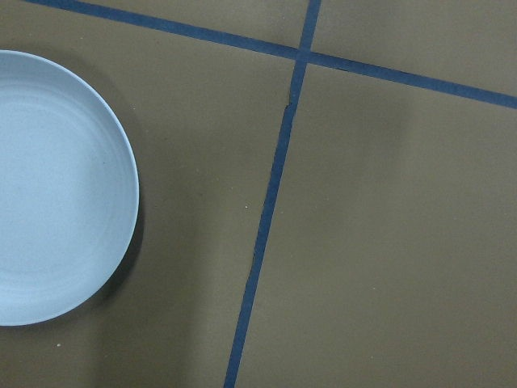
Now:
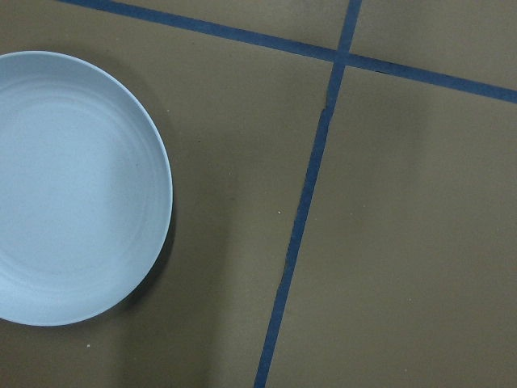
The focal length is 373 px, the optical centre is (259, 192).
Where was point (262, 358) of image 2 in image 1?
[232, 351]
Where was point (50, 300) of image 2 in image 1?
[18, 300]
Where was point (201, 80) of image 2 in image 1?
[166, 78]
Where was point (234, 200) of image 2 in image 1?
[202, 195]
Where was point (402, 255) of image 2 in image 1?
[366, 245]
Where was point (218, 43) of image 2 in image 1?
[182, 41]
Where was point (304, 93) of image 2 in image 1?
[268, 90]
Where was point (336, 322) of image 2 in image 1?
[304, 312]
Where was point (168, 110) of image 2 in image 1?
[134, 108]
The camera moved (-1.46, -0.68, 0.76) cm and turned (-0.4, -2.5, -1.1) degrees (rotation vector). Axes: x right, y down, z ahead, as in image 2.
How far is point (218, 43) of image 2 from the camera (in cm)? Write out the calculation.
Same point in image 1: (182, 41)
Lens distortion: small
Without the rotation = (182, 41) rotated by (0.4, 2.5, 1.1) degrees = (202, 38)
Parallax in x = 202 - 218 = -16 px
Pixels from centre = 202 - 259 = -57 px
Depth = (focal length * move right - pixels from centre * move ahead) / parallax = (373 * (-1.46) - (-57) * 0.76) / (-16) = (-544.58 - (-43.32)) / (-16) = -501.26 / (-16) = 31.3 cm
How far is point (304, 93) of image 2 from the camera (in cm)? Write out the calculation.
Same point in image 1: (268, 90)
Lens distortion: small
Without the rotation = (268, 90) rotated by (0.4, 2.5, 1.1) degrees = (286, 87)
Parallax in x = 286 - 304 = -18 px
Pixels from centre = 286 - 259 = 27 px
Depth = (focal length * move right - pixels from centre * move ahead) / parallax = (373 * (-1.46) - 27 * 0.76) / (-18) = (-544.58 - 20.52) / (-18) = -565.1 / (-18) = 31.4 cm
